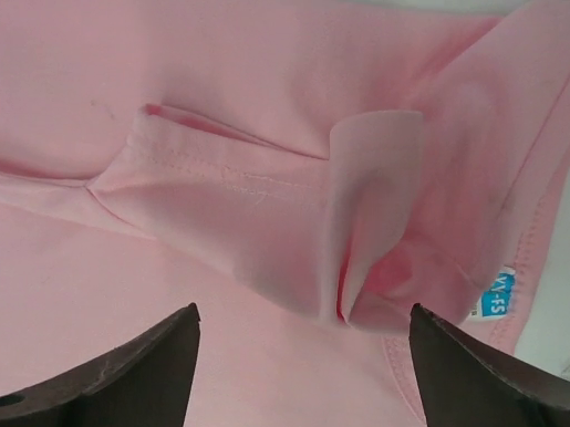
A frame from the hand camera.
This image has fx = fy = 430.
does the pink cloth at [356, 159] fall within 10 centimeters of gripper tips
(yes/no)
Answer:
Yes.
